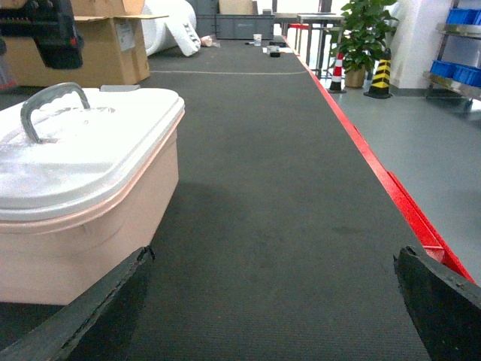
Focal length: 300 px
Does the end effector have to travel left to line up with the box at (83, 226)? (Y/N)
Y.
depth from camera for the box at (83, 226)
Give it in centimetres. Say it as you would aloud.
Twenty-five centimetres.
